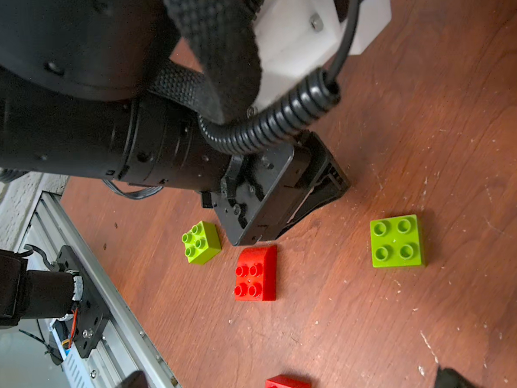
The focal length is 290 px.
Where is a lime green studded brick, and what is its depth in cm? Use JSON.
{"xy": [394, 233], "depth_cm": 19.7}
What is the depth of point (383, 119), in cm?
23.7
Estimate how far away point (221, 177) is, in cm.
16.7
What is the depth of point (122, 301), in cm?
39.2
